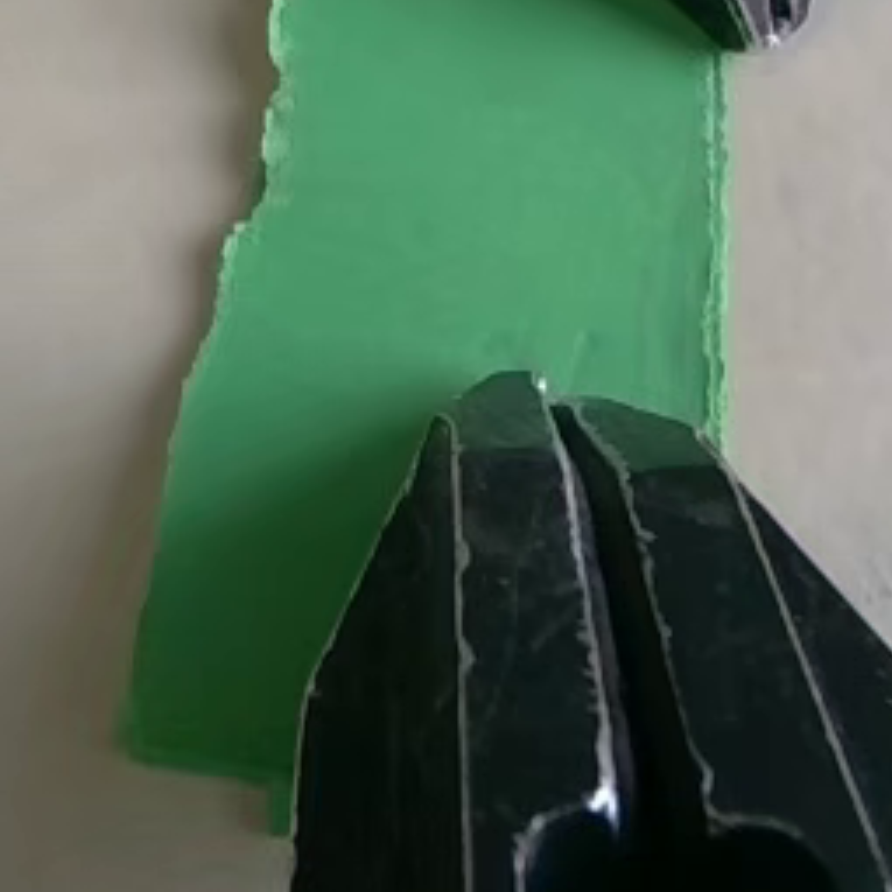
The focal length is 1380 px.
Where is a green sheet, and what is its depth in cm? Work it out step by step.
Pixel: (498, 117)
Opposite edges: (249, 220), (722, 331)
Apparent span = sqrt((722 - 249)^2 + (331 - 220)^2) = 486 px
True span ≈ 3.9 cm
Depth = focal length * true span / apparent span = 1380 * 3.9 / 486 = 11.1 cm
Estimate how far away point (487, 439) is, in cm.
8.5
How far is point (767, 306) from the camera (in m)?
0.111
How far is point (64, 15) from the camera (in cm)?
11.6
